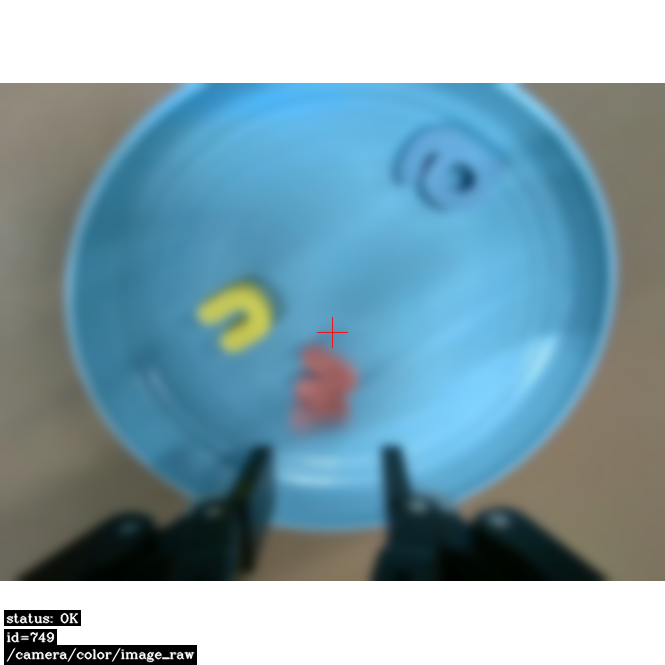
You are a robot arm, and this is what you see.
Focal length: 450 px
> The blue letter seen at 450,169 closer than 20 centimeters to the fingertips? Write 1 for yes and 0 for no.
1
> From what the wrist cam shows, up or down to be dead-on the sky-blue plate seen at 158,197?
up
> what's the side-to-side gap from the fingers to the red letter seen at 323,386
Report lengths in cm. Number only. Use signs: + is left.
0.3
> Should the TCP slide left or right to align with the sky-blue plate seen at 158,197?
left
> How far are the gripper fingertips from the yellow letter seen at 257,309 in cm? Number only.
6.4
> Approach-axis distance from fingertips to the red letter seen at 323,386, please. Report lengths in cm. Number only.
3.3
